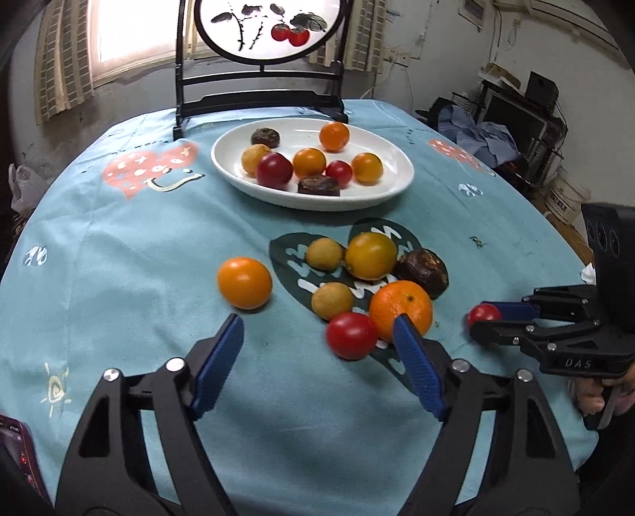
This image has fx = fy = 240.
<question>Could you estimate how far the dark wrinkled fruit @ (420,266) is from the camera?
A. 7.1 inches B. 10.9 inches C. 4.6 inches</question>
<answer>A. 7.1 inches</answer>
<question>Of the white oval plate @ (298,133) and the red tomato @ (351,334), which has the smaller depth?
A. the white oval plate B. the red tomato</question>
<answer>B. the red tomato</answer>
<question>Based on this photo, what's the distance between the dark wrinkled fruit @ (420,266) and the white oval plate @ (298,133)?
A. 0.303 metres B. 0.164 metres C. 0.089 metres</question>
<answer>A. 0.303 metres</answer>
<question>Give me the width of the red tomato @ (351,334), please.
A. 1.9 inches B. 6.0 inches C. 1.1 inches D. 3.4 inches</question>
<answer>C. 1.1 inches</answer>
